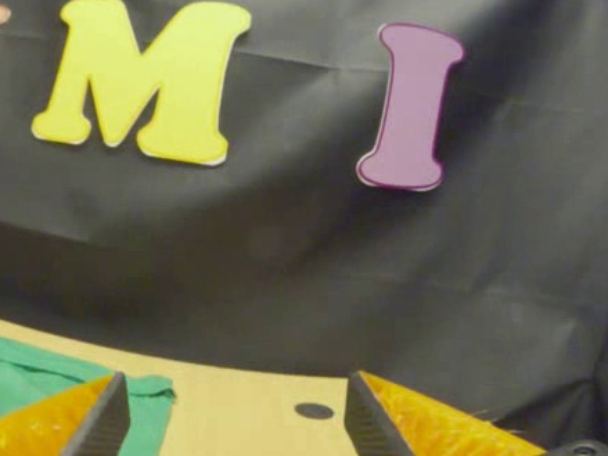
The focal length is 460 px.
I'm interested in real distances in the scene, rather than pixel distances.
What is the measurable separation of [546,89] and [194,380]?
0.82 metres

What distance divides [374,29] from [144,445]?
76.7 cm

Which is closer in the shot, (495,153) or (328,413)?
(328,413)

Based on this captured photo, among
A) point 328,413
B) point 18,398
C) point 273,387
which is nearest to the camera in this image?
point 18,398

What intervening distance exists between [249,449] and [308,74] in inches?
24.36

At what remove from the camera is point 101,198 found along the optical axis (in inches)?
25.69

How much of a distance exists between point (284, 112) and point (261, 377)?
0.47 m

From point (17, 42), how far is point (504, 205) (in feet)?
3.10

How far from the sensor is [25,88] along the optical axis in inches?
24.95

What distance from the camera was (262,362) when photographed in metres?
0.72

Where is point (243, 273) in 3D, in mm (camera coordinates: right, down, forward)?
(-96, 84, 700)

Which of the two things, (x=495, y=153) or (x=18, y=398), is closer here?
(x=18, y=398)

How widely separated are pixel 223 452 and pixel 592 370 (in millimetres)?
660

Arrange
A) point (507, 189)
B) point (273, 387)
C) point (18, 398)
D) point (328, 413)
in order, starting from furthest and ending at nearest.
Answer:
point (507, 189) → point (273, 387) → point (328, 413) → point (18, 398)

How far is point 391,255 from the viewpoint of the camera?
0.72 meters

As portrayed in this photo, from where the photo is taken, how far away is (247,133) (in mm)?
677

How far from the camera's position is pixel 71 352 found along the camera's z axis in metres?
0.58

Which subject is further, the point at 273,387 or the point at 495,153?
the point at 495,153

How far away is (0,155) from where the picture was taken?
622 mm

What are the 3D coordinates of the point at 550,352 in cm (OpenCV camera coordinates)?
(43.6, 25.4, 66.4)

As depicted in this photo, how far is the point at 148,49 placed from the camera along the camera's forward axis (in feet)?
2.16

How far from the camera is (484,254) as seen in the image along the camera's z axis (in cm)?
71.3

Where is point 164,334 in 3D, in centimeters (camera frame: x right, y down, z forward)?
(-22.7, 20.7, 69.6)
